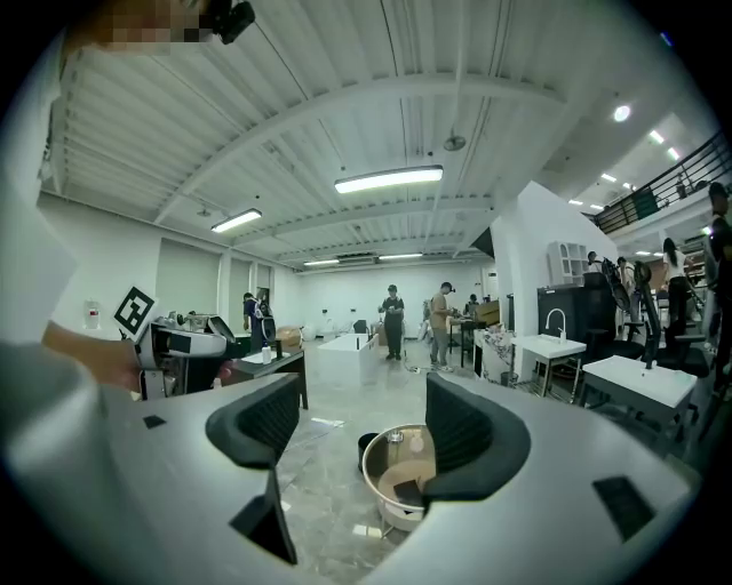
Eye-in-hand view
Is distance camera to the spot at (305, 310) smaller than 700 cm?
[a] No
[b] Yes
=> [b]
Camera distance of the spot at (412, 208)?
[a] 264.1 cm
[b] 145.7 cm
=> [a]
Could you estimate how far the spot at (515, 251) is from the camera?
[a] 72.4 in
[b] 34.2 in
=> [a]
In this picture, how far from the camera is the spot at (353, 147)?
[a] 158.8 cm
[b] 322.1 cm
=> [a]
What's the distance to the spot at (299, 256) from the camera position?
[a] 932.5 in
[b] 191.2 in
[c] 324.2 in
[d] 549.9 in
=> [b]
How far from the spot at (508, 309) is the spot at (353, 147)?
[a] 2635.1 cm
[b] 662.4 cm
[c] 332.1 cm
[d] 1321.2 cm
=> [c]
